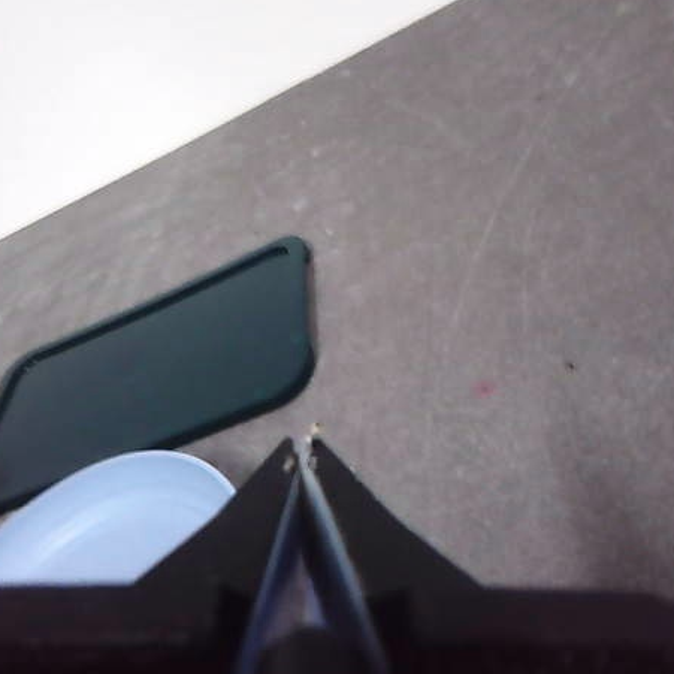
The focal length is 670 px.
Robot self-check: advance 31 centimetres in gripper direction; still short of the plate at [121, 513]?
no

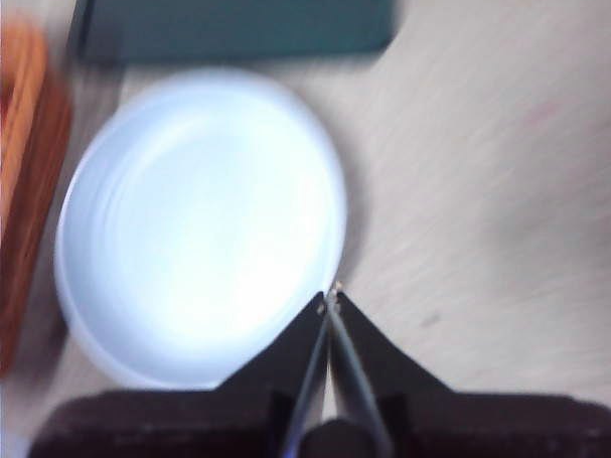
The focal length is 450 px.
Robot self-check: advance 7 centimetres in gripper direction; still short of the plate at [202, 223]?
yes

